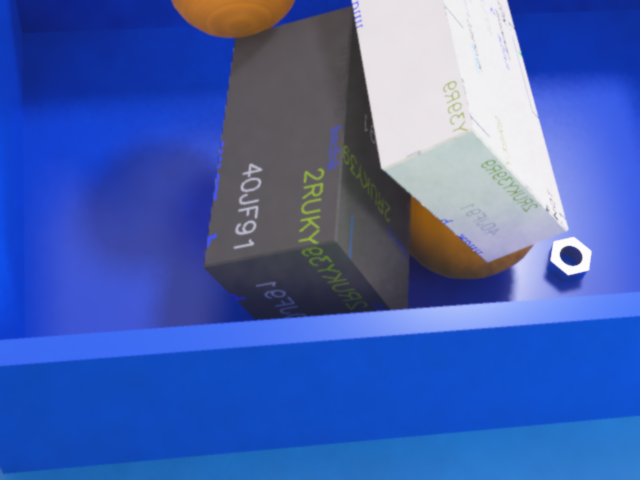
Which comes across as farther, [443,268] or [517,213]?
[443,268]

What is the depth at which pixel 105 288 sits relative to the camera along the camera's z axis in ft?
1.900

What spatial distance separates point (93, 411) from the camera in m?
0.481

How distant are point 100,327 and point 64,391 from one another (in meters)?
0.111

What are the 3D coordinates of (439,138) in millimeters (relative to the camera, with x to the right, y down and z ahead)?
(45, -38, 442)

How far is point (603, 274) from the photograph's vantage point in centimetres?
61.0

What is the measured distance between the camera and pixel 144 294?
22.81 inches

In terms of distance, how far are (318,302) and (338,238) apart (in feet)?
0.158

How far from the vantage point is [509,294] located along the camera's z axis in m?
0.599

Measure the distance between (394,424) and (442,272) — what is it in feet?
0.260

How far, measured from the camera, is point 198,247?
23.43 inches

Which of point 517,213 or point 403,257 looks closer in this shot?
point 517,213

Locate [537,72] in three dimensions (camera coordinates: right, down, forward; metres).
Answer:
(0.124, -0.095, 0.671)

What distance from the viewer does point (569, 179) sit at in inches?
25.08

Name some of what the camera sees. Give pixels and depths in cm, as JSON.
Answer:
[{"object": "nut", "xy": [572, 251], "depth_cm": 60.9}]

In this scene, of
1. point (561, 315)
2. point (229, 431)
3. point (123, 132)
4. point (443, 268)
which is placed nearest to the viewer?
point (561, 315)

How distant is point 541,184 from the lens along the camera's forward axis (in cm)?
49.6

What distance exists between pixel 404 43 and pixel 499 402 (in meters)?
0.171
